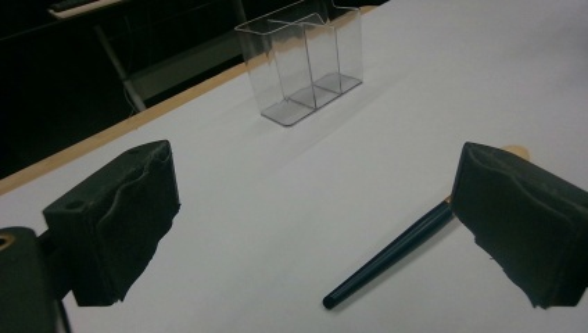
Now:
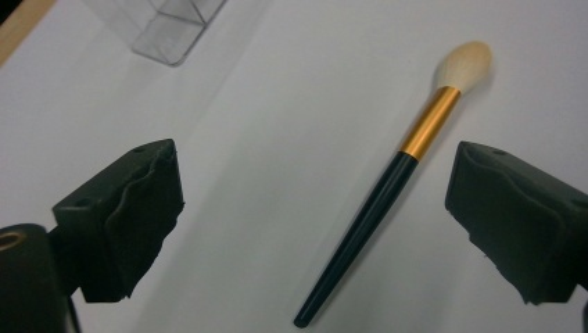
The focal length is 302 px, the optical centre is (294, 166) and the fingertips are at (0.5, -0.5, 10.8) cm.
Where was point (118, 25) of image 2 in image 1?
[260, 99]
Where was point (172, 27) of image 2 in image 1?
[292, 107]
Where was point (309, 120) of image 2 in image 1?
[374, 174]
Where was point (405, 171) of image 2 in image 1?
[444, 214]
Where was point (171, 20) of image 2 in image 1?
[292, 103]
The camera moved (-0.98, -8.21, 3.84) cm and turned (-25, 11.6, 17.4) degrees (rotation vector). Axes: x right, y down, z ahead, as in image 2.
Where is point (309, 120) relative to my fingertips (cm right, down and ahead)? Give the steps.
Same point in image 1: (374, 174)
Lens distortion: small
Corrected for the turn = (374, 174) rotated by (25, -11.6, -17.4) degrees = (293, 21)
Shift in y = 21 − 120 = -99 px
Pixels from centre = 21 − 166 = -145 px
Depth = (focal length × move down − pixels from centre × move ahead) / shift = (302 × (-8.21) − (-145) × 3.84) / (-99) = (-2479.42 − (-556.8)) / (-99) = -1922.62 / (-99) = 19.4 cm
Right of the camera = (x − centre x) × depth / focal length = (309 − 294) × 19.4 / 302 = 1.0 cm
Down from the camera = (y − centre y) × depth / focal length = (120 − 166) × 19.4 / 302 = -3.0 cm
Offset = (right, down, depth) − fingertips = (1.0, -3.0, 19.4) − (0.5, -0.5, 10.8) = (0.5, -2.5, 8.6) cm
Between the fingers? no
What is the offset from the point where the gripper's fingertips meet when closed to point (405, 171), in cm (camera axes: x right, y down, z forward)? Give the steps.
Same point in image 1: (444, 214)
Lens distortion: small
Corrected for the turn = (444, 214) rotated by (25, -11.6, -17.4) degrees = (367, 45)
Shift in y = 45 − 171 = -126 px
Pixels from centre = 45 − 166 = -121 px
Depth = (focal length × move down − pixels from centre × move ahead) / shift = (302 × (-8.21) − (-121) × 3.84) / (-126) = (-2479.42 − (-464.64)) / (-126) = -2014.78 / (-126) = 16.0 cm
Right of the camera = (x − centre x) × depth / focal length = (405 − 294) × 16.0 / 302 = 5.9 cm
Down from the camera = (y − centre y) × depth / focal length = (171 − 166) × 16.0 / 302 = 0.3 cm
Offset = (right, down, depth) − fingertips = (5.9, 0.3, 16.0) − (0.5, -0.5, 10.8) = (5.4, 0.8, 5.2) cm
Between the fingers? no
